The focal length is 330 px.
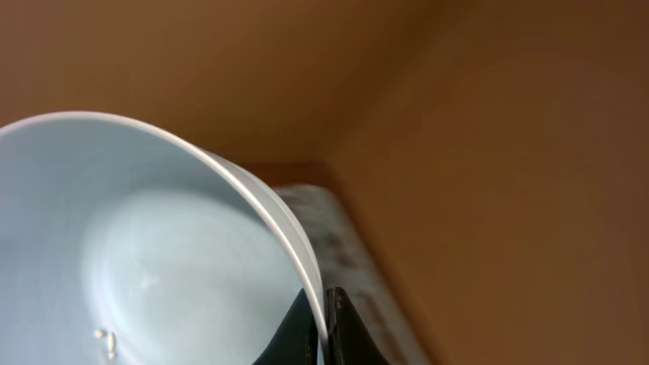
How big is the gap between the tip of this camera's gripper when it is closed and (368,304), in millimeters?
383

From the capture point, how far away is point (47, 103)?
31.3 centimetres

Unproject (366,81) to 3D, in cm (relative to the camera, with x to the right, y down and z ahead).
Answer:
(7.4, -16.3, 53.6)

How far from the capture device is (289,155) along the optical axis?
0.620 metres

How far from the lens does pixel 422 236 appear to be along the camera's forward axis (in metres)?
0.566

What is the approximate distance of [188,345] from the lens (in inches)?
5.31

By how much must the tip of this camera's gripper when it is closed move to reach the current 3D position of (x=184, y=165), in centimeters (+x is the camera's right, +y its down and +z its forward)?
(-5.4, -4.1, 3.5)

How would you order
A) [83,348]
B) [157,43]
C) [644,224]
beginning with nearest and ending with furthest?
[83,348]
[157,43]
[644,224]

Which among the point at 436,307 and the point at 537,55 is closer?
the point at 537,55

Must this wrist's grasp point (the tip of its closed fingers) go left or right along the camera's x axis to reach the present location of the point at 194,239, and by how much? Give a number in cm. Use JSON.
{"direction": "left", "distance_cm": 5.2}

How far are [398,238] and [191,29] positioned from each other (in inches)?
18.19

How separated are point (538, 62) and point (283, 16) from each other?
13.39 inches

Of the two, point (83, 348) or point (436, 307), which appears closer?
point (83, 348)

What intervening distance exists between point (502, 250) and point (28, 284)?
1.695 ft

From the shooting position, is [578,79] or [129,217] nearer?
[129,217]

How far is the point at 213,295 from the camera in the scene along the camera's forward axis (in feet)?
0.440

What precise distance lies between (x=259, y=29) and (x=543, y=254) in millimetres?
459

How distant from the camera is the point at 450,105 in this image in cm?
52.6

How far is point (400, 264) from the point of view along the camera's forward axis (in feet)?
1.950

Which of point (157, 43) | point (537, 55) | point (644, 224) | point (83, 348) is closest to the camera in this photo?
point (83, 348)

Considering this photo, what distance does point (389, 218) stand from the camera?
61.1 cm

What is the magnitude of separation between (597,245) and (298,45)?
0.439 m

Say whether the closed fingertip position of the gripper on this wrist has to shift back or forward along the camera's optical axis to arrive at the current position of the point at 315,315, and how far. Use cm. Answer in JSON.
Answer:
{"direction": "back", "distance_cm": 2.1}

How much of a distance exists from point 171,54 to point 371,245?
1.484 ft

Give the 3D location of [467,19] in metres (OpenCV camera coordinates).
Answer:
(0.213, -0.235, 0.474)

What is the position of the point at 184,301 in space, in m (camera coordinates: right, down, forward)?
(-0.058, 0.050, 0.137)

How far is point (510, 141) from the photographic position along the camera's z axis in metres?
0.465
